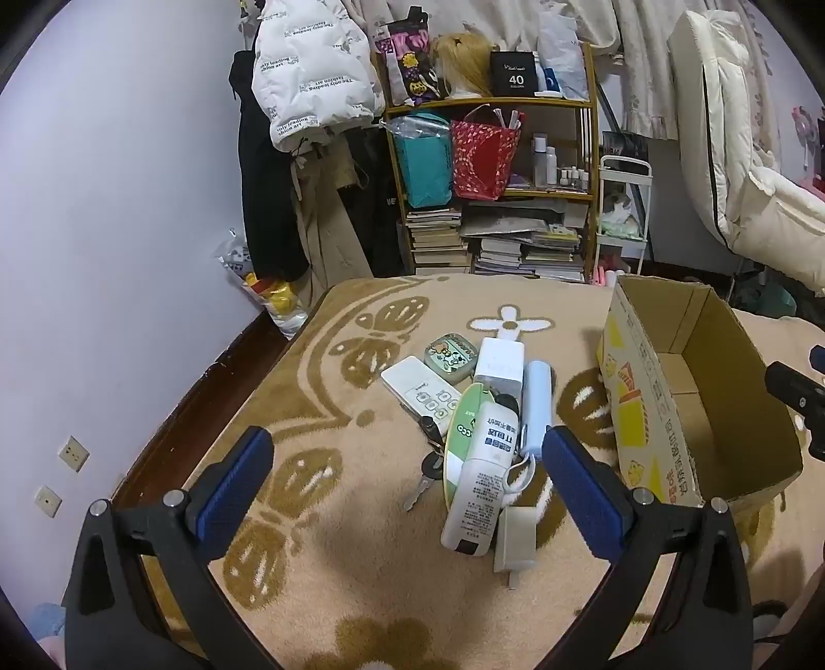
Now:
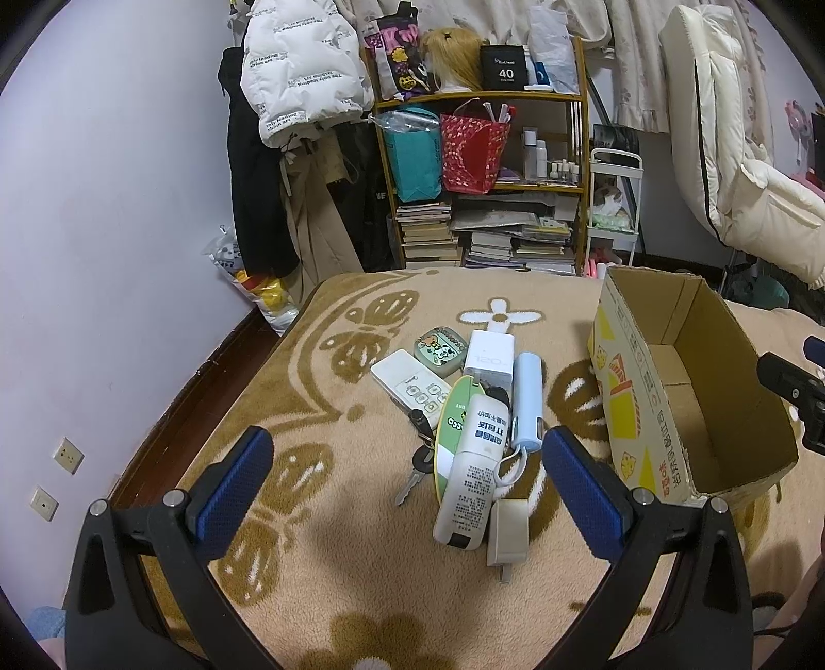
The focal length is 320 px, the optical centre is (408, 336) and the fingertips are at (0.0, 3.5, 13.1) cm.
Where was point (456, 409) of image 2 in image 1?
[465, 416]
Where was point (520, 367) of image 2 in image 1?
[530, 375]
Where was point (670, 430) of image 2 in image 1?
[677, 439]
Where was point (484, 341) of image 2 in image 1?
[494, 349]
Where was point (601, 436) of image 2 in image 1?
[609, 444]
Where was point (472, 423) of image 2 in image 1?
[482, 431]
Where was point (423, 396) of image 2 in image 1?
[433, 403]
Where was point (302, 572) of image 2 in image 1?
[309, 576]
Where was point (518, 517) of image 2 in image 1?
[525, 524]
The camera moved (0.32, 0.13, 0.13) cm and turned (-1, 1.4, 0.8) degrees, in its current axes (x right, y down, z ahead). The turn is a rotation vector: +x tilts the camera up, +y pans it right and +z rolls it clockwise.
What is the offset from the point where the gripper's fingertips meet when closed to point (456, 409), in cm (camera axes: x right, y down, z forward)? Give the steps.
In image 1: (465, 416)
Lens distortion: small
Corrected for the turn = (465, 416) rotated by (1, -1.4, -0.8) degrees = (458, 409)
Shift in x = 458 - 456 = 2 px, too small to triangulate
Depth: about 29.4 cm
Right of the camera: about 4.5 cm
Down from the camera: about 6.9 cm
From the fingertips = (right, down, depth) - fingertips = (4.5, 6.9, 29.4) - (0.0, 3.5, 13.1) = (4.5, 3.4, 16.3) cm
Between the fingers? no
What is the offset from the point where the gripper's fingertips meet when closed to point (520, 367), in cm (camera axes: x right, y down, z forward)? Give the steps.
In image 1: (530, 375)
Lens distortion: small
Corrected for the turn = (530, 375) rotated by (1, -1.4, -0.8) degrees = (521, 367)
Shift in x = 521 - 520 = 1 px, too small to triangulate
Depth: about 32.2 cm
Right of the camera: about 11.8 cm
Down from the camera: about 3.3 cm
From the fingertips = (right, down, depth) - fingertips = (11.8, 3.3, 32.2) - (0.0, 3.5, 13.1) = (11.8, -0.2, 19.1) cm
Between the fingers? no
